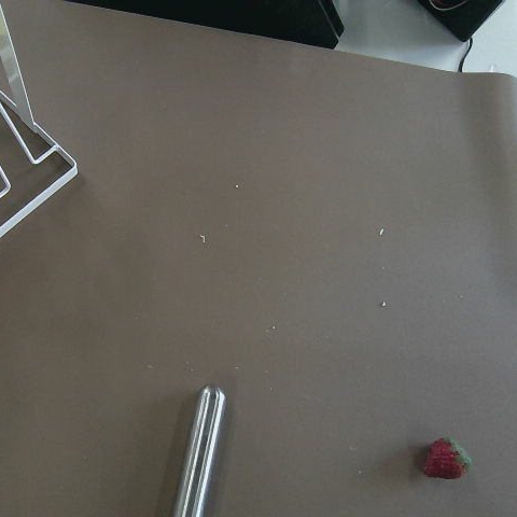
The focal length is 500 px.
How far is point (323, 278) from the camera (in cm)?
46.3
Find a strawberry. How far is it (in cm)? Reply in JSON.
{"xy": [448, 462], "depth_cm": 40.6}
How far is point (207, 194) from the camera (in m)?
0.469
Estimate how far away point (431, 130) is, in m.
0.527
